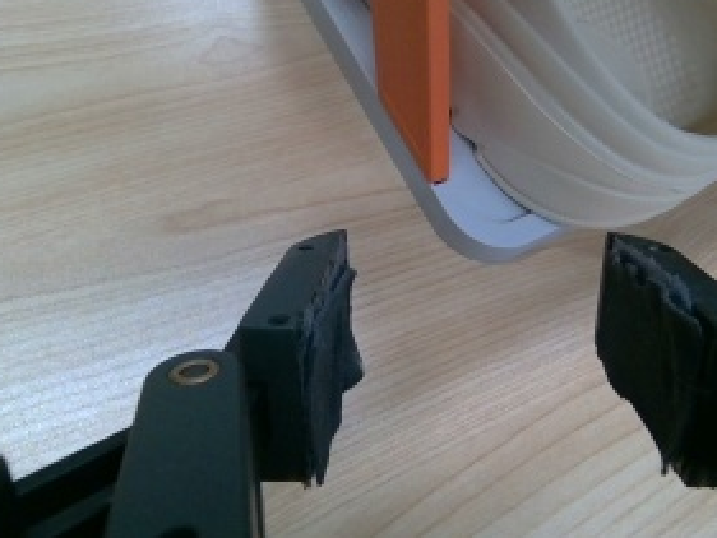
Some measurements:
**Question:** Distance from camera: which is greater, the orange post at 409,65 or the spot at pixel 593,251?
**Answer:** the spot at pixel 593,251

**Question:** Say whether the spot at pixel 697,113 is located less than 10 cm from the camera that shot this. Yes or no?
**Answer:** no

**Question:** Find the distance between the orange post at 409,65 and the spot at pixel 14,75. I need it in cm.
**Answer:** ~12 cm

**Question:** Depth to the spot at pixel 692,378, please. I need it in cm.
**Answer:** ~7 cm

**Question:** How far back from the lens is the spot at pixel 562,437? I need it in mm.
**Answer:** ~168 mm

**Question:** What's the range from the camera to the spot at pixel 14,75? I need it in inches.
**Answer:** ~7 in

